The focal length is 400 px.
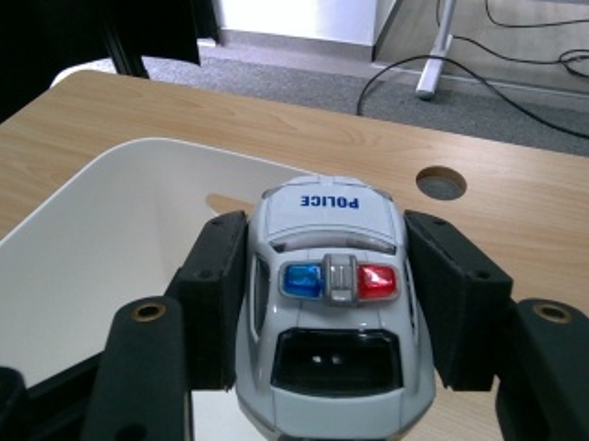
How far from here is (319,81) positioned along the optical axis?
1707 millimetres

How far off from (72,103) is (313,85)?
4.220ft

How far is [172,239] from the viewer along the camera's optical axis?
0.970 feet

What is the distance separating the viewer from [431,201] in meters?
0.393

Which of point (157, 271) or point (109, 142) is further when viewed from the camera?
point (109, 142)

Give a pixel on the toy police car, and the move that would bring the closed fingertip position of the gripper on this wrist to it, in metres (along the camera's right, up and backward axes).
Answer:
(334, 304), offset (0.000, -0.009, 0.037)

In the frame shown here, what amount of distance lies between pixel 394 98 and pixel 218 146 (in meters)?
1.298

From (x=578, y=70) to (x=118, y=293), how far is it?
78.76 inches

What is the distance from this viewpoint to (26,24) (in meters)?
1.219

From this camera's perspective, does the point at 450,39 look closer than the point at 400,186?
No

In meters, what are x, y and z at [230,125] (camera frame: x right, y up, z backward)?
(-0.078, 0.117, -0.491)

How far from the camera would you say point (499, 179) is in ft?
1.341

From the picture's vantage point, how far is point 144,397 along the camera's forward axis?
0.050 m

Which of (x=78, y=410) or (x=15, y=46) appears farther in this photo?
(x=15, y=46)

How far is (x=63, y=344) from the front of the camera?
0.241 metres

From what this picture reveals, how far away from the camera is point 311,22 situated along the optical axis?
1.758 metres

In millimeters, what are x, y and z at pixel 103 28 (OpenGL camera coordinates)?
(-686, 693, -1422)

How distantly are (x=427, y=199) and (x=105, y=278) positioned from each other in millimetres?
294
